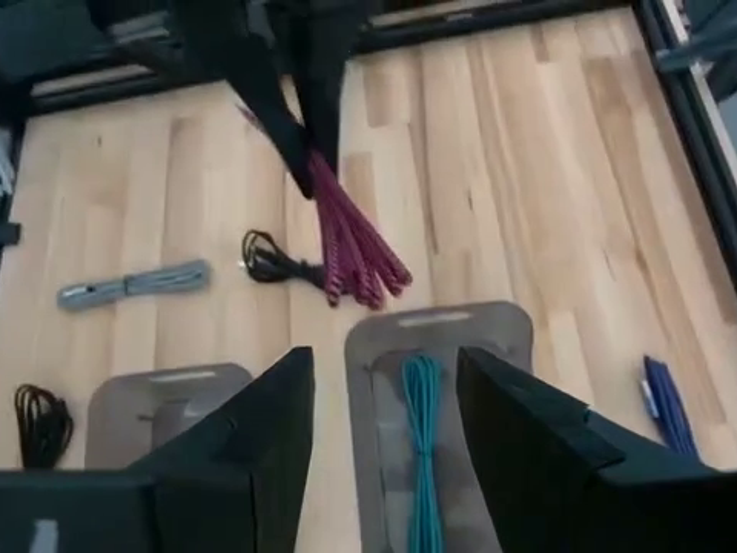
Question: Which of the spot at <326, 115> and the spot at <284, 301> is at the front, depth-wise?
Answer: spot at <326, 115>

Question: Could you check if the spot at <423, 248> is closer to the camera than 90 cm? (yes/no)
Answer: yes

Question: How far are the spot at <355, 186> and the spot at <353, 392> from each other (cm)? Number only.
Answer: 21.0

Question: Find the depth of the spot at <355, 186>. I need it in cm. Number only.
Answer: 51.9

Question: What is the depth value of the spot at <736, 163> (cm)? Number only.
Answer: 47.0

